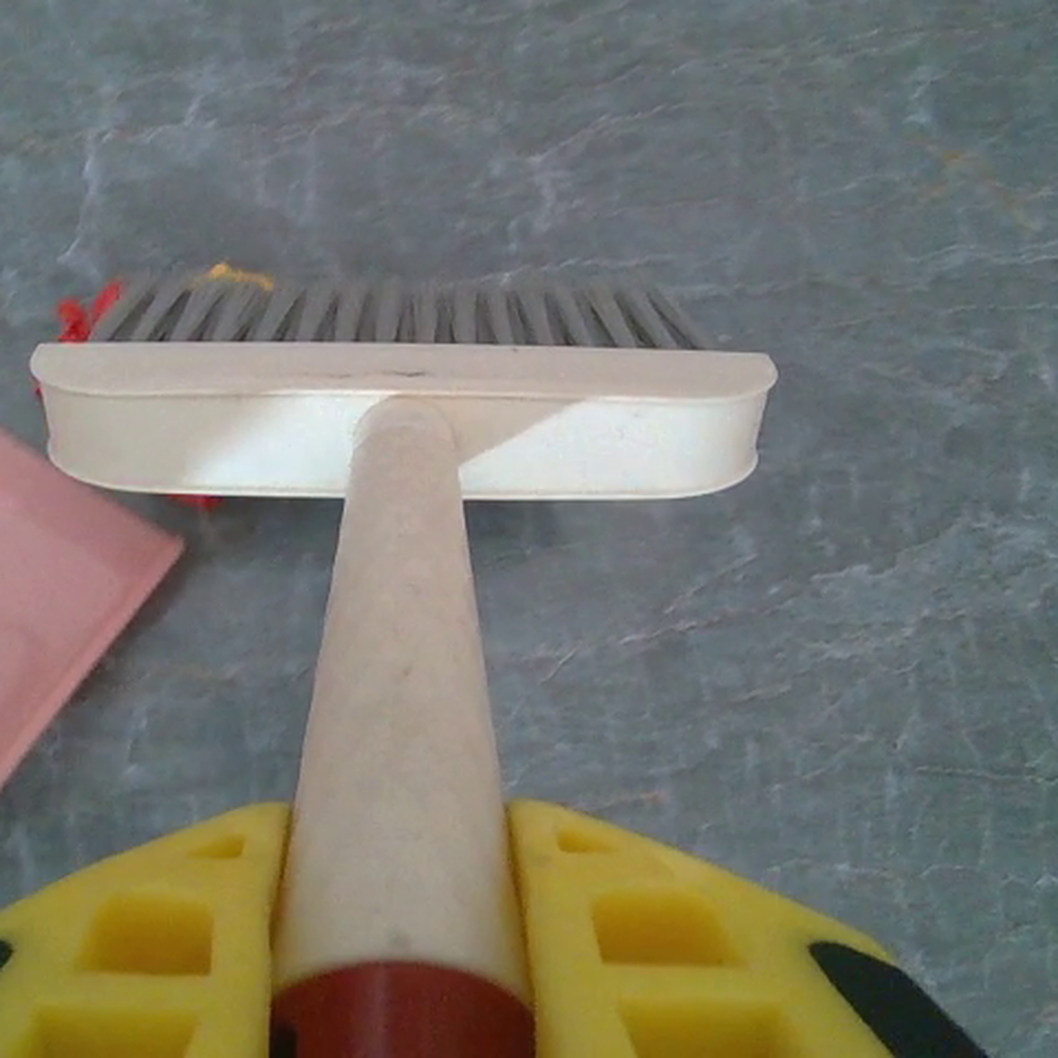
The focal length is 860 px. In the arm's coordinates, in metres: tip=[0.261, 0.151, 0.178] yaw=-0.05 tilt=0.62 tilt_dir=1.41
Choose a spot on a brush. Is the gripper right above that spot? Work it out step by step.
Brush: at (397, 419)
Going straight down, the gripper lands at: (409, 845)
Gap right in the image ≈ 0.002 m
Gap up in the image ≈ 0.064 m
Image right, in the arm's axes = (cos(yaw), sin(yaw)) = (cos(-0.05), sin(-0.05)) = (0.999, -0.050)
Image up, in the arm's axes = (-sin(yaw), cos(yaw)) = (0.050, 0.999)
Move = gap right × image right + gap up × image up = 0.002 × (0.999, -0.050) + 0.064 × (0.050, 0.999) = (0.005, 0.064) m
New position = tip + move = (0.261, 0.151) + (0.005, 0.064) = (0.266, 0.215) m
Length of the move = √(0.005² + 0.064²) = 0.064 m
Lined up (within 0.02 m)? 0.064 ≥ 0.02, so no
